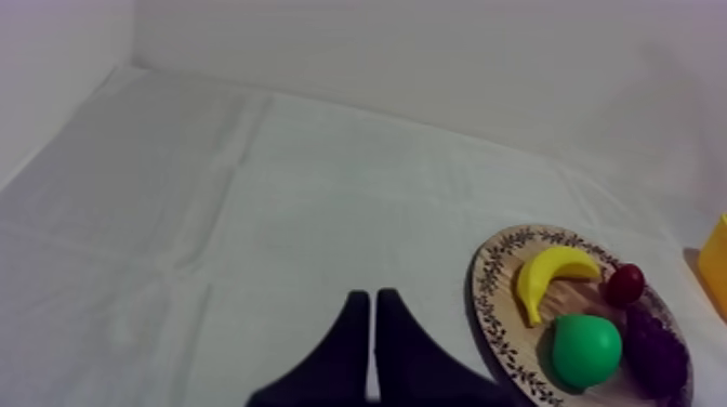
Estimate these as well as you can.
> Tell me the distance from the camera to point [425, 217].
19.2in
> Please tell me the depth of point [240, 246] as seen from the camera.
14.9in
> Who is nearer to the camera, point [121, 280] or point [563, 67]?
Point [121, 280]
> Of point [497, 360] and point [506, 300], which is a longer way from the camera?
Point [506, 300]
> From the camera's point of view, is point [288, 255] more than 31in away?
No
> How far would I have to move to get from point [121, 280] to point [497, 360] in a straight line?
13.0in
